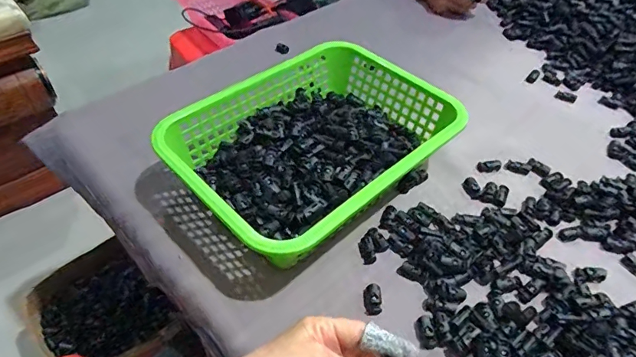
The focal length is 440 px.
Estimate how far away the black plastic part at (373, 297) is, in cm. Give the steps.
Edge pixels: (371, 283), (374, 315)
Physical size: about 3.1 cm
Size in pixels = sqrt((374 - 371)^2 + (315 - 283)^2) = 32 px
Distance = focal length * physical size / size in pixels = 440 * 3.1 / 32 = 42.6 cm
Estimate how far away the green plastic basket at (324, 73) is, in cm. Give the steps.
Edge pixels: (207, 207), (393, 63)
Physical size: about 27.1 cm
Size in pixels = sqrt((393 - 207)^2 + (207 - 63)^2) = 235 px
Distance = focal length * physical size / size in pixels = 440 * 27.1 / 235 = 50.7 cm
